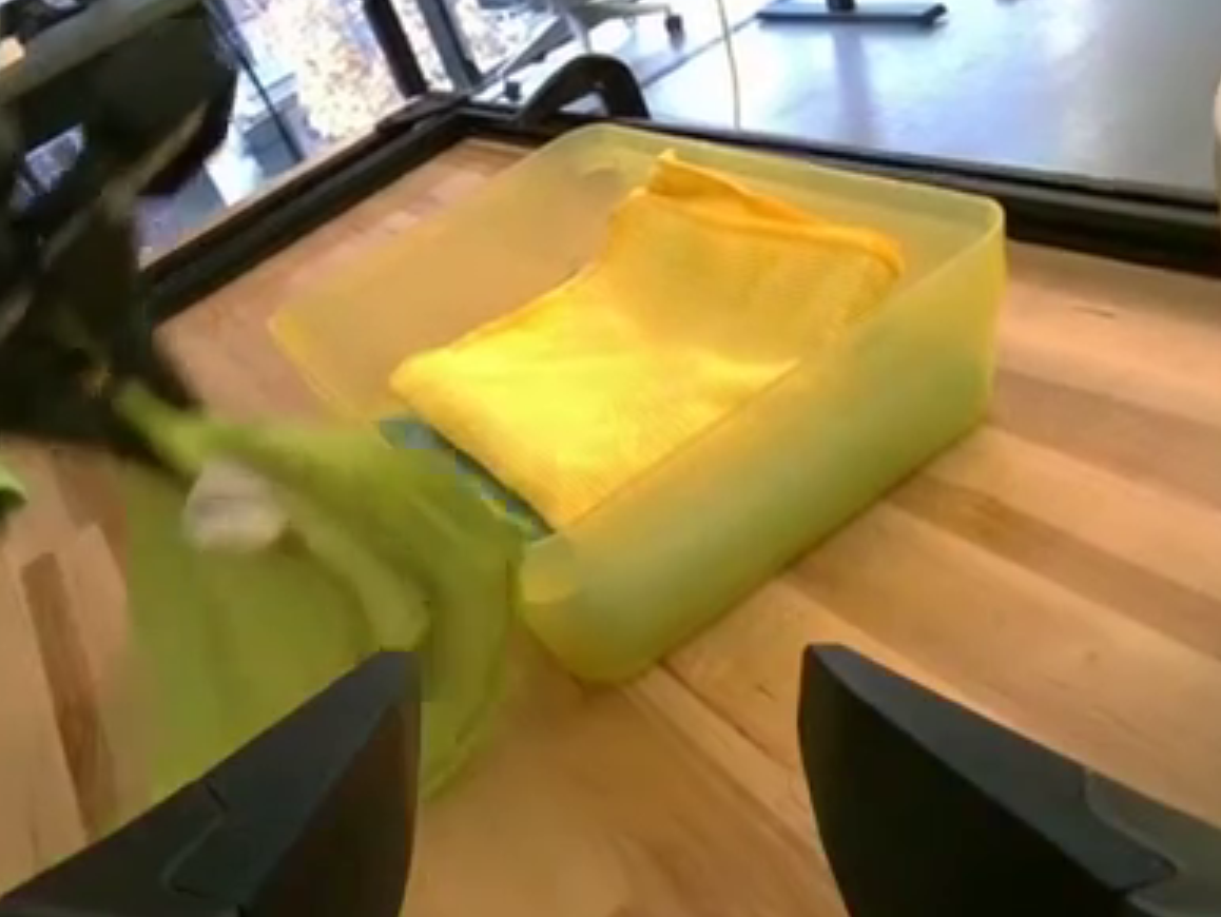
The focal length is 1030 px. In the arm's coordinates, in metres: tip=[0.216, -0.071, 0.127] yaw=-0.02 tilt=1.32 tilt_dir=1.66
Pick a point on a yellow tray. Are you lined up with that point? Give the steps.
Yellow tray: pixel (824, 466)
Where the gripper would land if it went straight down: below the image
Offset right in the image ≈ 0.040 m
Offset up in the image ≈ 0.173 m
Image right, in the arm's axes = (cos(yaw), sin(yaw)) = (cos(-0.02), sin(-0.02)) = (1.000, -0.020)
Image up, in the arm's axes = (-sin(yaw), cos(yaw)) = (0.020, 1.000)
Move = offset right · image right + offset up · image up = 0.040 · (1.000, -0.020) + 0.173 · (0.020, 1.000) = (0.043, 0.172) m
New position = tip + move = (0.216, -0.071) + (0.043, 0.172) = (0.259, 0.101) m
Distance to move = √(0.043² + 0.172²) = 0.177 m
Lined up (within 0.02 m)? 0.177 ≥ 0.02, so no
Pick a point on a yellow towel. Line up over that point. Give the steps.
Yellow towel: pixel (634, 336)
Where the gripper would land if it went straight down: below the image
Offset right in the image ≈ -0.008 m
Offset up in the image ≈ 0.289 m
Image right, in the arm's axes = (cos(yaw), sin(yaw)) = (cos(-0.02), sin(-0.02)) = (1.000, -0.020)
Image up, in the arm's axes = (-sin(yaw), cos(yaw)) = (0.020, 1.000)
Move = offset right · image right + offset up · image up = -0.008 · (1.000, -0.020) + 0.289 · (0.020, 1.000) = (-0.002, 0.289) m
New position = tip + move = (0.216, -0.071) + (-0.002, 0.289) = (0.214, 0.218) m
Distance to move = √((-0.002)² + 0.289²) = 0.289 m
Lined up before the move (within 0.02 m)? 0.289 ≥ 0.02, so no
